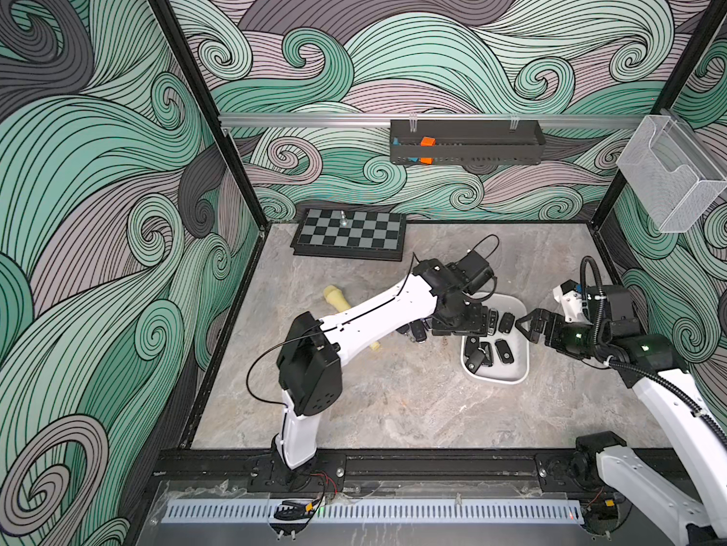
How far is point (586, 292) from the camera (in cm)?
60.4
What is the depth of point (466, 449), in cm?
78.4
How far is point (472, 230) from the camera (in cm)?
122.3
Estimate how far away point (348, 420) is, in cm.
82.5
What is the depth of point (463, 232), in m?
1.212
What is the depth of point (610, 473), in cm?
60.9
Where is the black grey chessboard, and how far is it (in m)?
(346, 234), 1.154 m
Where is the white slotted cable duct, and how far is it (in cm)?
(573, 510), 71.1 cm
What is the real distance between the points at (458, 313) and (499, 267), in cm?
48.3
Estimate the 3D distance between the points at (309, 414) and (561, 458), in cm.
57.6
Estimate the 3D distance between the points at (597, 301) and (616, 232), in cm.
71.6
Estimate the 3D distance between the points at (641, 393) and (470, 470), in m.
0.434
